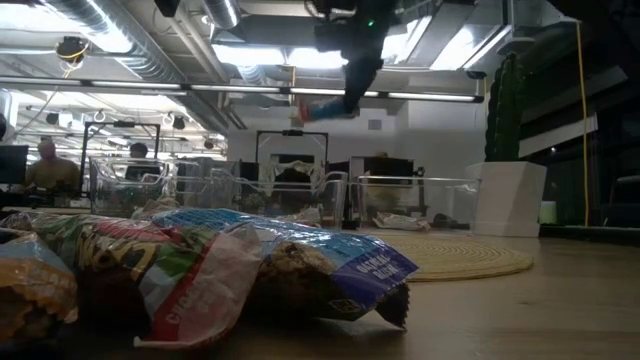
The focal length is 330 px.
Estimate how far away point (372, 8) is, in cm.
48.8
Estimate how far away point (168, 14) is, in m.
0.489
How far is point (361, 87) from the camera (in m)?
0.516
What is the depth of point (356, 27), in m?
0.501
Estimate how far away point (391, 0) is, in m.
0.487
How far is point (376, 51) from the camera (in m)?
0.435
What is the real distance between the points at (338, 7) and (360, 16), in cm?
5.5
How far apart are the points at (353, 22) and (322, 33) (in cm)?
5.2
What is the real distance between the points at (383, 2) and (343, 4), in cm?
6.7
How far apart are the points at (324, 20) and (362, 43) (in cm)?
8.9
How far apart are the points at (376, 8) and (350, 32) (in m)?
0.050
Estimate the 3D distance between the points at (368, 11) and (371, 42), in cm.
8.7
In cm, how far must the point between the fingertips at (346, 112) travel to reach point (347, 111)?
0.8
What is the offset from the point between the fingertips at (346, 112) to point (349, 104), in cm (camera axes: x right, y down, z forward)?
0.4, -1.0, -1.4
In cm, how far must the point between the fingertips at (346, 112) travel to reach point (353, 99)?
2.7
